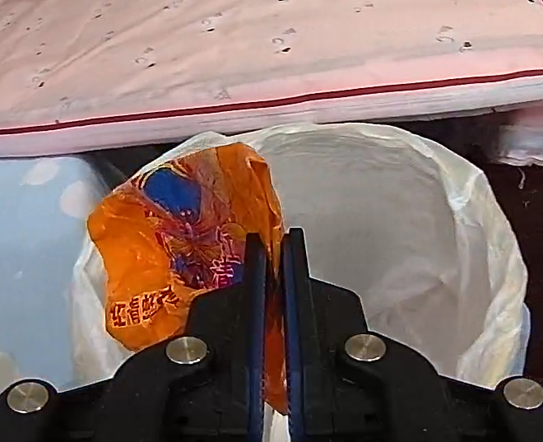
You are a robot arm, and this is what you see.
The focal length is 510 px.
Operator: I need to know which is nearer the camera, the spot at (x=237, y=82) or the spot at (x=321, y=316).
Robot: the spot at (x=321, y=316)
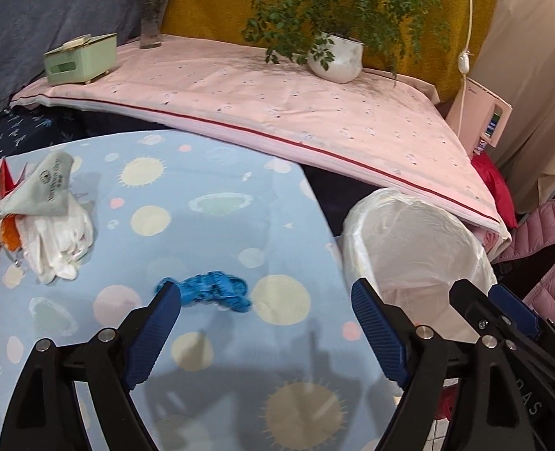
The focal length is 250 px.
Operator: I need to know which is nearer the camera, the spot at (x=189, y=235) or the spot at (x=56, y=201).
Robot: the spot at (x=56, y=201)
